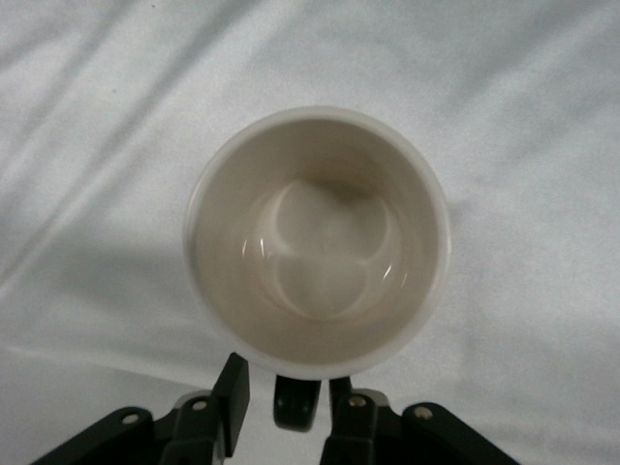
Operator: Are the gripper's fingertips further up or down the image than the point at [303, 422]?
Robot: Up.
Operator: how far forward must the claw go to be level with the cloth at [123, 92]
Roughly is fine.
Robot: Approx. 9 centimeters.
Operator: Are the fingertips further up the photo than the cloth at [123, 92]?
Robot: No.
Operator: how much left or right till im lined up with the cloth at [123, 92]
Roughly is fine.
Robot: 11 centimeters to the left.
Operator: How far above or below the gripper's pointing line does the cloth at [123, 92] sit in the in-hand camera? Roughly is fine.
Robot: 14 centimeters up.
